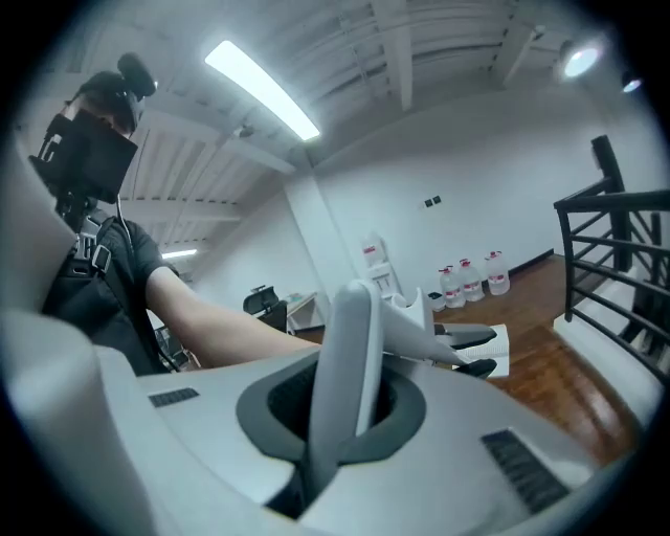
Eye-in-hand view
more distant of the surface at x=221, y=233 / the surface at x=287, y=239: surface at x=221, y=233
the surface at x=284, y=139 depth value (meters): 1.86
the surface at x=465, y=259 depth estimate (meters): 1.75
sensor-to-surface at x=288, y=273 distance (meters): 2.84
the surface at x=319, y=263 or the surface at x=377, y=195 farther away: surface at x=319, y=263
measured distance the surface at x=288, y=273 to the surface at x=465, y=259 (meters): 2.83
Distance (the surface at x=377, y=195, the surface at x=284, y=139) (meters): 1.57
